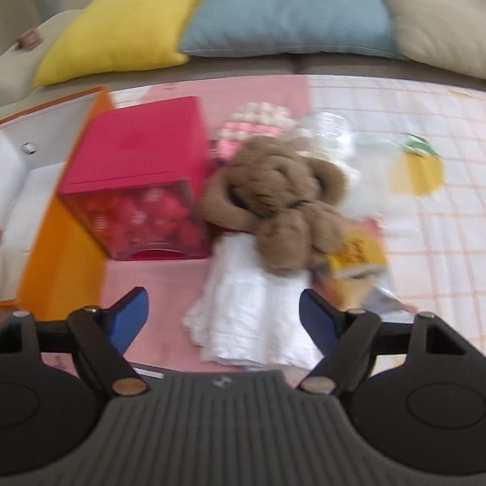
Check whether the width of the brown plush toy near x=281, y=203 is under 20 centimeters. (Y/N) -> Y
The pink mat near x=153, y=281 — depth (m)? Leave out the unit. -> 0.317
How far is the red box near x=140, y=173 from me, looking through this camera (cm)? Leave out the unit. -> 24.3
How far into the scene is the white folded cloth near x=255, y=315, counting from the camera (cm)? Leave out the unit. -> 24.3
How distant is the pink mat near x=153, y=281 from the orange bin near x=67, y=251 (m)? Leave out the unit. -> 0.093
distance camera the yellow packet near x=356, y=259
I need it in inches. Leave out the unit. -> 9.9
